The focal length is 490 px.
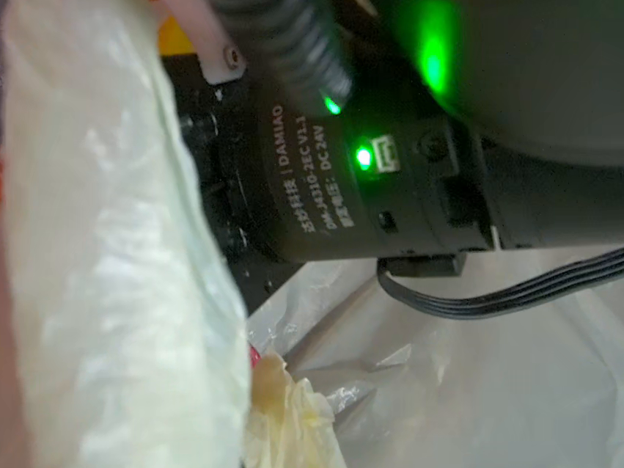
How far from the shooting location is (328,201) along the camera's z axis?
117 mm

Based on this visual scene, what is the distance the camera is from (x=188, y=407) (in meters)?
0.065

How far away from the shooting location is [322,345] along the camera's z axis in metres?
0.255

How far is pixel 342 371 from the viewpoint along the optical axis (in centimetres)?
25.6

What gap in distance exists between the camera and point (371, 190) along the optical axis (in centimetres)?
11.2

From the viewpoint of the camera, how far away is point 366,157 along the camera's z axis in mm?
109

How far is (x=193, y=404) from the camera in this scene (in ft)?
0.214
